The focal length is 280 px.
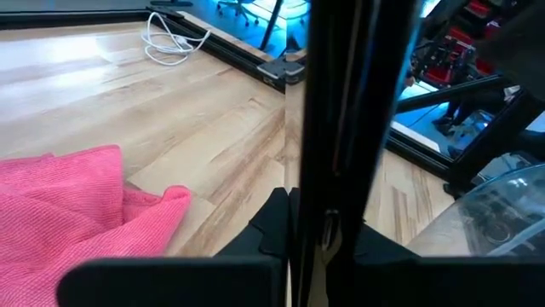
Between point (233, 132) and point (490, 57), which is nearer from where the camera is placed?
point (490, 57)

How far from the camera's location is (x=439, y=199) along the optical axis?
1.518ft

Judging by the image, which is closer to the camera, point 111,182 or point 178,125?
point 111,182

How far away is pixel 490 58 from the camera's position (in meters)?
0.15

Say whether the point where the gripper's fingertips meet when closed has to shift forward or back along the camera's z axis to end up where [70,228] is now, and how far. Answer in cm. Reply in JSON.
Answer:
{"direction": "forward", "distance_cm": 7.3}

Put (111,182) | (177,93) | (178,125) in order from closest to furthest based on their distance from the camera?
(111,182), (178,125), (177,93)

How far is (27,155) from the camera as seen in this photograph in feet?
0.82

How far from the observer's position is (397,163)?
511mm

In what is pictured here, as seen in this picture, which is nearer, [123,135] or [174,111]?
[123,135]

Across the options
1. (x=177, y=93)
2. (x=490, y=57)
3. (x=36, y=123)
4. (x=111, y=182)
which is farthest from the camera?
(x=177, y=93)

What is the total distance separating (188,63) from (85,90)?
0.21 m

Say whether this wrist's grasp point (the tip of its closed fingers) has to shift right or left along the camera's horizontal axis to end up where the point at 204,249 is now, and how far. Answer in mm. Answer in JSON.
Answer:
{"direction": "left", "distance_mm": 72}

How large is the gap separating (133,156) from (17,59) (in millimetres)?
222

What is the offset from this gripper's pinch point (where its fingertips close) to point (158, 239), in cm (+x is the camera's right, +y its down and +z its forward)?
(-9.7, 4.3, 9.7)

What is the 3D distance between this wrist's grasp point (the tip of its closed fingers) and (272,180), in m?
0.24

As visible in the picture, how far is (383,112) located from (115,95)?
15.50 inches

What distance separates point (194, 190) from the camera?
0.29 m

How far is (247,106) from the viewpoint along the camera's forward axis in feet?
1.55

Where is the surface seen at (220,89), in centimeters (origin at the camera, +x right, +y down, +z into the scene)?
(-9.5, -11.6, 48.2)

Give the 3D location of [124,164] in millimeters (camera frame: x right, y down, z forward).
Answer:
(-154, 8, 282)

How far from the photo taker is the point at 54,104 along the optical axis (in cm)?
31.1

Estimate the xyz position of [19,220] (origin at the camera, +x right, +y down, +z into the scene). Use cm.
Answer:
(-16.1, 4.1, 17.2)

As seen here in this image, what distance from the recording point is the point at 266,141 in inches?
16.13

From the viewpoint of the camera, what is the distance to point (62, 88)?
13.29 inches

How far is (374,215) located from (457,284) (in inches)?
14.07

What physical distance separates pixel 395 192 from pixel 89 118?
1.414ft

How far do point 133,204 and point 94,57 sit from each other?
0.30 metres
